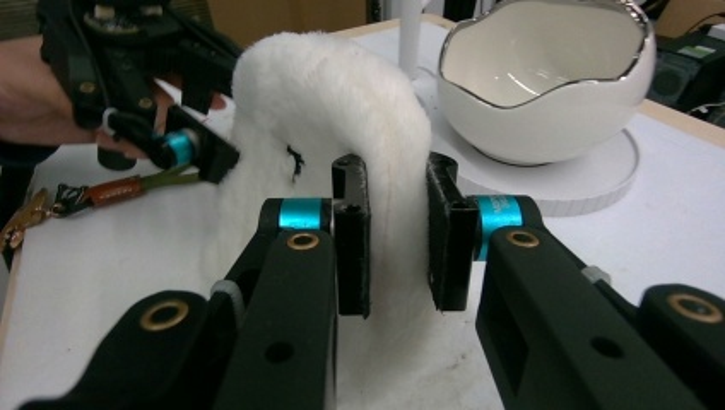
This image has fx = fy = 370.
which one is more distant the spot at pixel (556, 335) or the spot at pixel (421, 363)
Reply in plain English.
Of the two, the spot at pixel (556, 335) and the spot at pixel (421, 363), the farther is the spot at pixel (421, 363).

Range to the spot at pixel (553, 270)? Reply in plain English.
The spot at pixel (553, 270) appears at a camera distance of 6.6 cm.

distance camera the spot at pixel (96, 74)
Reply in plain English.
The spot at pixel (96, 74) sits 16.4 cm from the camera.

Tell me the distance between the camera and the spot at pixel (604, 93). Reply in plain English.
In this image, the depth of the spot at pixel (604, 93) is roughly 20.2 cm.

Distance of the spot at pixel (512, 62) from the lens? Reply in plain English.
The picture puts the spot at pixel (512, 62) at a depth of 29.4 cm.

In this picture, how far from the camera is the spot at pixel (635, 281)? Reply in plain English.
The estimated depth of the spot at pixel (635, 281) from the camera is 21.1 cm.

